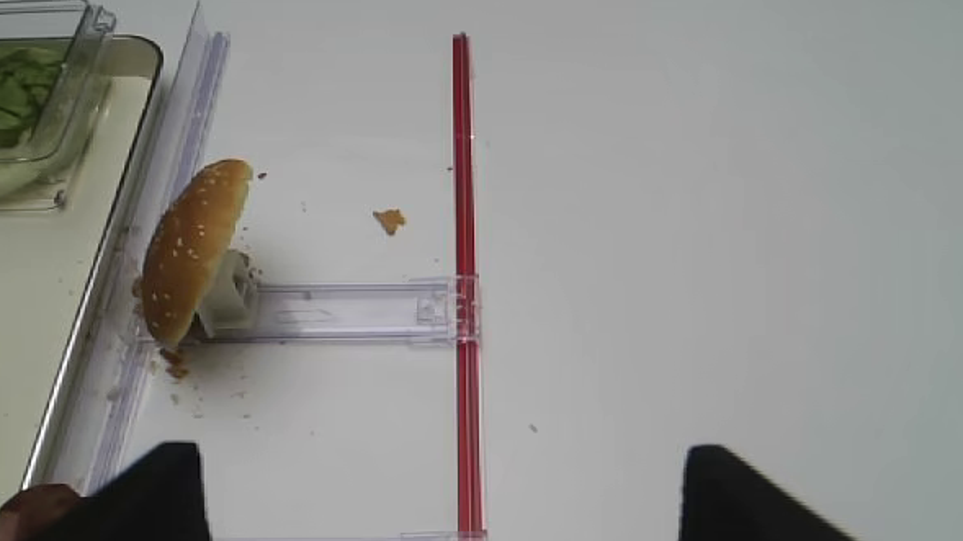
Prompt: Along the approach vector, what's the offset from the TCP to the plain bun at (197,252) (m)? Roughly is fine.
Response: About 0.22 m, forward only.

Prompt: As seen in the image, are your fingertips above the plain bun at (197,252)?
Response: No.

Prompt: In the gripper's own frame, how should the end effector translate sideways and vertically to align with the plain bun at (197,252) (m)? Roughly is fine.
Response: Go 0.10 m left and 0.04 m down.

